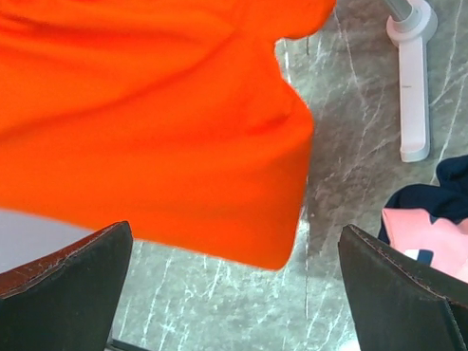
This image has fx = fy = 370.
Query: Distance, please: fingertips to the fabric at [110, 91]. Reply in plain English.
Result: 193 millimetres, roughly.
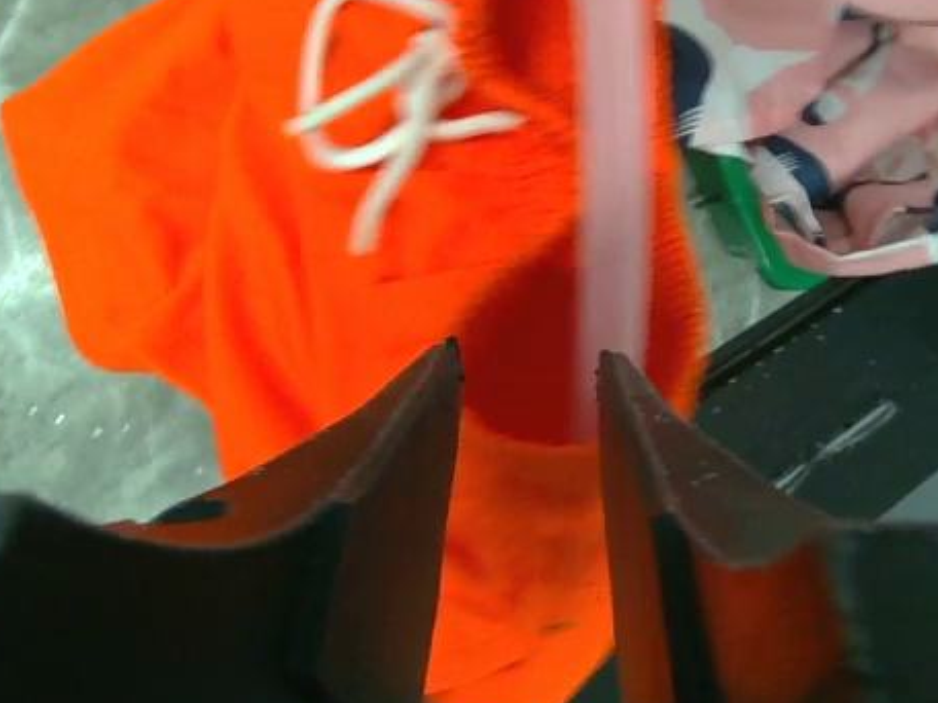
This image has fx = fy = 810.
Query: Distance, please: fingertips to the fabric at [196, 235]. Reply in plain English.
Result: 244 millimetres, roughly.
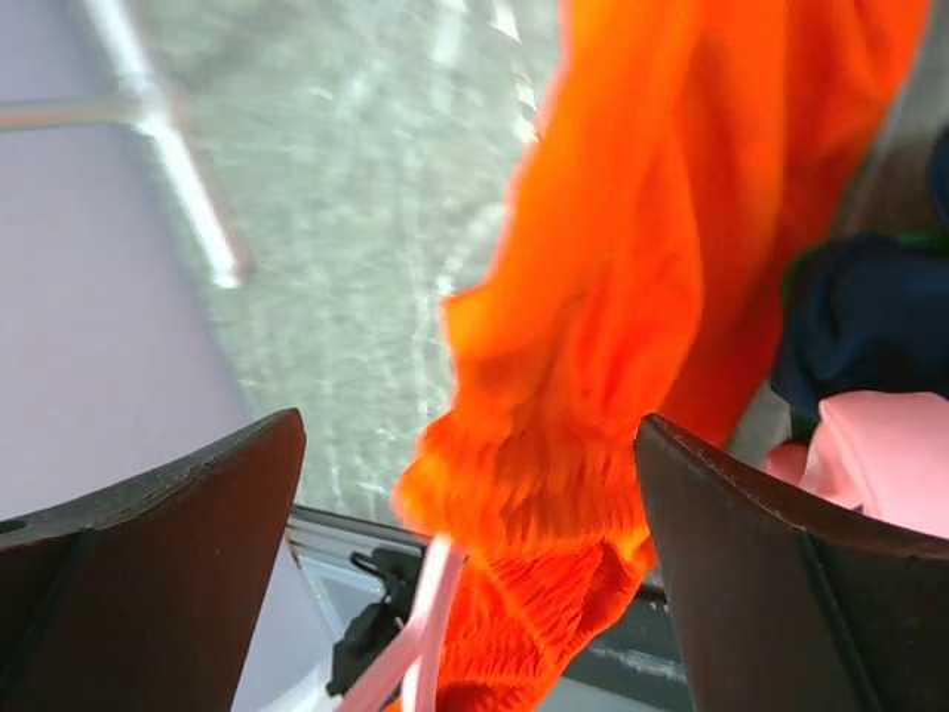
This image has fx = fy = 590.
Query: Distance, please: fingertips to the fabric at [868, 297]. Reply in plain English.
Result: 161 millimetres, roughly.
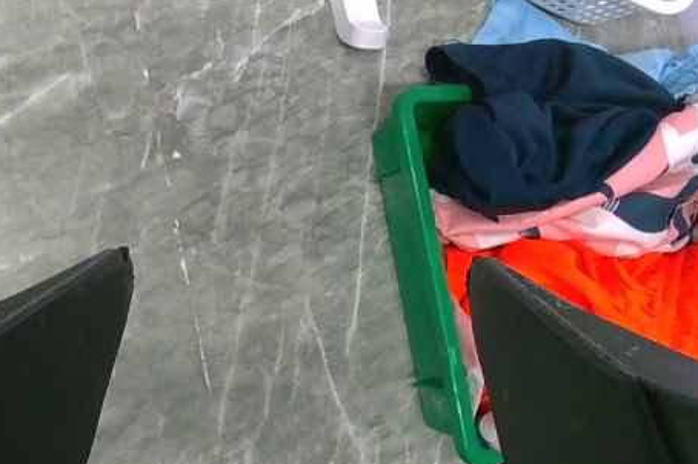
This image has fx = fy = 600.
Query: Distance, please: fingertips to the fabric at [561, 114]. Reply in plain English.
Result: 323 millimetres, roughly.
